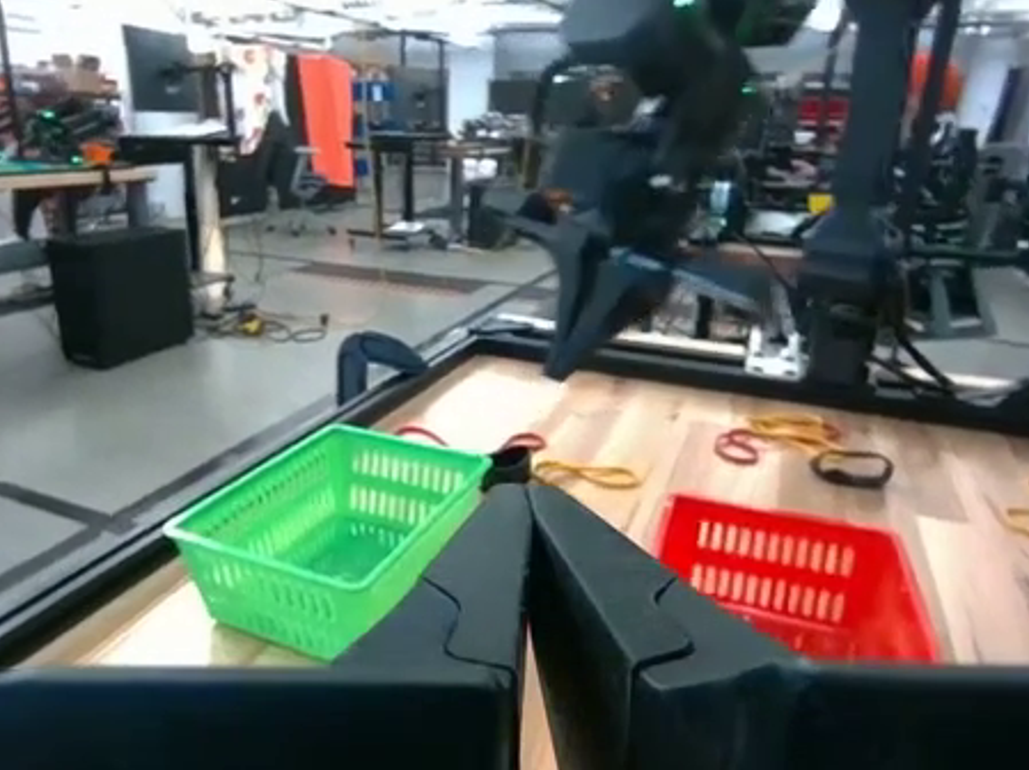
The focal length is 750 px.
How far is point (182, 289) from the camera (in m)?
3.753
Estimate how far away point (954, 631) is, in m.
0.385
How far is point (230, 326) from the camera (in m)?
4.099
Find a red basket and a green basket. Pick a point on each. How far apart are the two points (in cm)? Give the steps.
Red basket: at (803, 571), depth: about 38.3 cm
Green basket: at (312, 541), depth: about 44.6 cm
Gap in the image plane: about 26.7 cm
Depth gap = 44.6 - 38.3 = 6.3 cm
Distance = sqrt(gap in the image plane^2 + depth gap^2) = sqrt(26.7^2 + 6.3^2) = 27.4 cm
